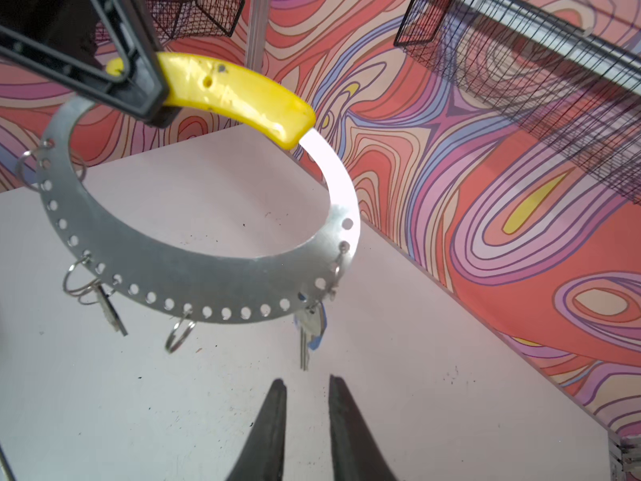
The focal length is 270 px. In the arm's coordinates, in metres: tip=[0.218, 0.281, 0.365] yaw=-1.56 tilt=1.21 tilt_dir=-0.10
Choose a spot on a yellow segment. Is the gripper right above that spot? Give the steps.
Yellow segment: at (214, 85)
Where the gripper would land: (229, 469)
Error right in the picture ≈ -0.047 m
Error up in the picture ≈ 0.082 m
Picture right, in the arm's axes = (cos(yaw), sin(yaw)) = (cos(-1.56), sin(-1.56)) = (0.011, -1.000)
Picture up, in the arm's axes = (-sin(yaw), cos(yaw)) = (1.000, 0.011)
Move = error right * picture right + error up * picture up = -0.047 * (0.011, -1.000) + 0.082 * (1.000, 0.011) = (0.081, 0.048) m
Goal = tip + move = (0.218, 0.281) + (0.081, 0.048) = (0.299, 0.329) m
Length of the move = sqrt(0.081^2 + 0.048^2) = 0.094 m
Lined up (within 0.02 m)? 0.094 >= 0.02, so no
